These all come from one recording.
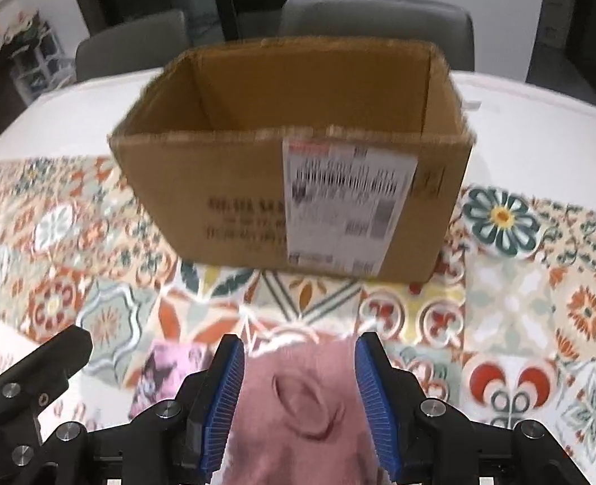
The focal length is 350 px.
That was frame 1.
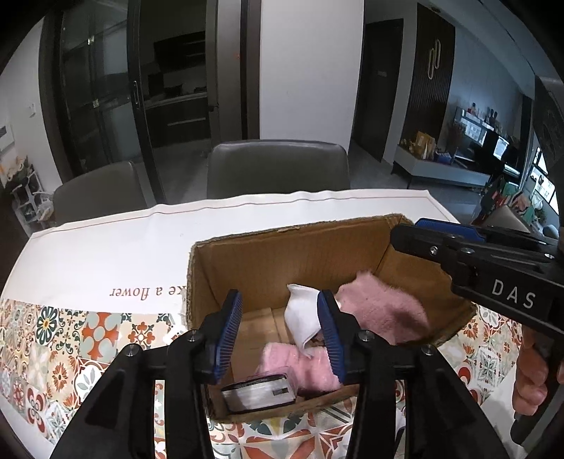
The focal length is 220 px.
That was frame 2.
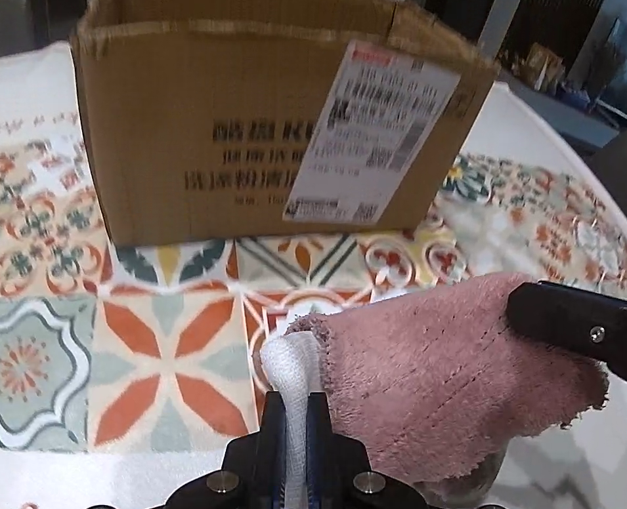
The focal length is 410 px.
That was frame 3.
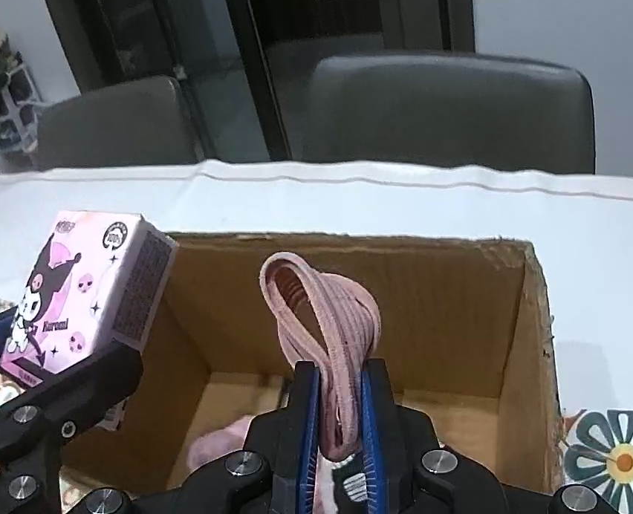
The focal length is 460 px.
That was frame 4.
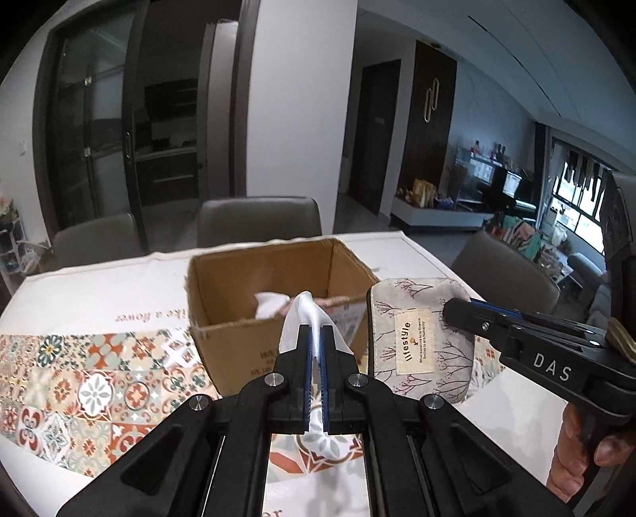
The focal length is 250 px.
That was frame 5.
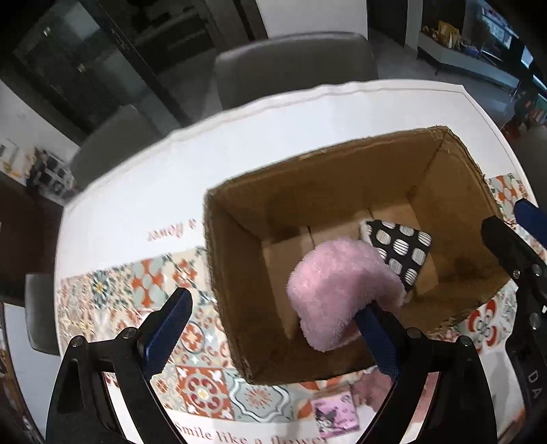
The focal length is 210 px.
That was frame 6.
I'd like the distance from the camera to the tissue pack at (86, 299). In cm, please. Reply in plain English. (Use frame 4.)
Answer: The range from the camera to the tissue pack at (86, 299) is 13.9 centimetres.
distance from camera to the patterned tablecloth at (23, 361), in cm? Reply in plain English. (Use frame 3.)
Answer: The patterned tablecloth at (23, 361) has a depth from the camera of 18.5 centimetres.
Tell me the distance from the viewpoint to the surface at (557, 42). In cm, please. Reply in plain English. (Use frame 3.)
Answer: The surface at (557, 42) sits 213.5 centimetres from the camera.
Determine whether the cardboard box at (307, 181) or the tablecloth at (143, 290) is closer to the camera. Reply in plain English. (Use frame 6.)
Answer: When the cardboard box at (307, 181) and the tablecloth at (143, 290) are compared by distance to the camera, the closer is the cardboard box.
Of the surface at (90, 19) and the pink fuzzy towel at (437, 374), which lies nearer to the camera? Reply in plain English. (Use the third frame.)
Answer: Between the surface at (90, 19) and the pink fuzzy towel at (437, 374), the one closer to the camera is the pink fuzzy towel at (437, 374).
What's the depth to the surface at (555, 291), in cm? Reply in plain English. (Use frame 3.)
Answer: The distance from the camera to the surface at (555, 291) is 11.7 centimetres.
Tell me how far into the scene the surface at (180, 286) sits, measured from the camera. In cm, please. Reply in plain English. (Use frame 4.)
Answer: Measured from the camera, the surface at (180, 286) is 28.4 centimetres away.
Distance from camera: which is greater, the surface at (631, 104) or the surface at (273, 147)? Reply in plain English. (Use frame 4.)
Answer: Checking the surface at (631, 104) against the surface at (273, 147), the farther from the camera turns out to be the surface at (273, 147).
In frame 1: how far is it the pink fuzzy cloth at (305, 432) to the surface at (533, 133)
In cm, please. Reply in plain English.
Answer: The surface at (533, 133) lies at a distance from the pink fuzzy cloth at (305, 432) of about 47.5 centimetres.
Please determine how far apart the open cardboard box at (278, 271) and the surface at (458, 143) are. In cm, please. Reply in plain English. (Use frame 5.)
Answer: The real-world distance between the open cardboard box at (278, 271) and the surface at (458, 143) is approximately 321.3 centimetres.
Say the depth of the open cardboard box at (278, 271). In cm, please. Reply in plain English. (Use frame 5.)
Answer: The open cardboard box at (278, 271) is at a depth of 39.0 centimetres.
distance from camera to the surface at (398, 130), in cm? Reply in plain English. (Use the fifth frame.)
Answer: From where the picture was taken, the surface at (398, 130) is about 232.9 centimetres away.
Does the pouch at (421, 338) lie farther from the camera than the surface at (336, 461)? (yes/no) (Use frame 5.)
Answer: no
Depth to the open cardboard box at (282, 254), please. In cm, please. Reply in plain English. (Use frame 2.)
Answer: Relative to the camera, the open cardboard box at (282, 254) sits at a depth of 21.7 centimetres.
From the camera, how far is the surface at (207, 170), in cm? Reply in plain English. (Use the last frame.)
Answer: The surface at (207, 170) appears at a camera distance of 36.4 centimetres.
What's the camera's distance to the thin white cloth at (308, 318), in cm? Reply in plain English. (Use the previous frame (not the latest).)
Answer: In camera coordinates, the thin white cloth at (308, 318) has a depth of 13.1 centimetres.
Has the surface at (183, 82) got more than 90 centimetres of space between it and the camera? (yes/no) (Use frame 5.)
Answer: yes
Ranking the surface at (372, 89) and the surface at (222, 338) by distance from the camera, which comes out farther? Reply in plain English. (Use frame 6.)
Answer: Checking the surface at (372, 89) against the surface at (222, 338), the farther from the camera turns out to be the surface at (372, 89).
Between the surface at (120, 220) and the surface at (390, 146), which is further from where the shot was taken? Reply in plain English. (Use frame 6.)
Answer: Comparing how far the surface at (390, 146) and the surface at (120, 220) are from the camera, the farther is the surface at (120, 220).
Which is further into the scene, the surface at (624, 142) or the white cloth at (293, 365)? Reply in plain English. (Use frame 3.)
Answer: Depth comparison of the surface at (624, 142) and the white cloth at (293, 365): the farther is the surface at (624, 142).
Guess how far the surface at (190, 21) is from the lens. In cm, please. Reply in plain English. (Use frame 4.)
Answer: From where the picture was taken, the surface at (190, 21) is about 147.9 centimetres away.
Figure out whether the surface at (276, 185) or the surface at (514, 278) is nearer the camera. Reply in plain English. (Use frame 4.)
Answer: Checking the surface at (514, 278) against the surface at (276, 185), the one with less depth is the surface at (514, 278).
